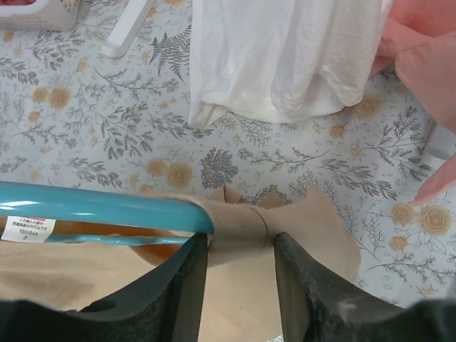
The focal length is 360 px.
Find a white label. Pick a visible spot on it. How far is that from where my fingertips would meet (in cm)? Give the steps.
Where the fingertips would meet: pixel (241, 239), depth ≈ 14.9 cm
White label: pixel (21, 229), depth ≈ 17.6 cm
Forward = object depth - fingertip depth = 17.6 - 14.9 = 2.7 cm
Right of the fingertips ≈ -11.0 cm
Down from the fingertips ≈ -0.1 cm
Total distance = sqrt(forward^2 + right^2 + down^2) = sqrt(2.7^2 + (-11.0)^2 + (-0.1)^2) = 11.3 cm
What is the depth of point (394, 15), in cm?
37.2
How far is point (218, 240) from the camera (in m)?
0.152
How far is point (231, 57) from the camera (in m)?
0.525
